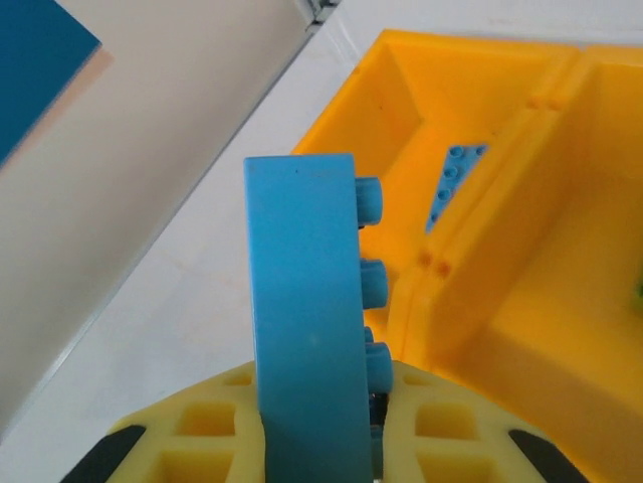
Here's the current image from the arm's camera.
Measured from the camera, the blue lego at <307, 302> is 7cm away.
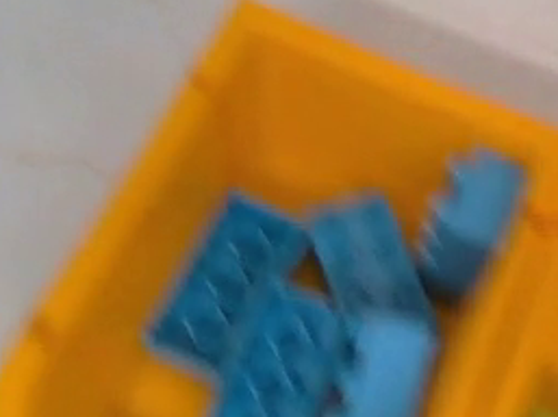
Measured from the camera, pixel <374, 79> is 28cm away.
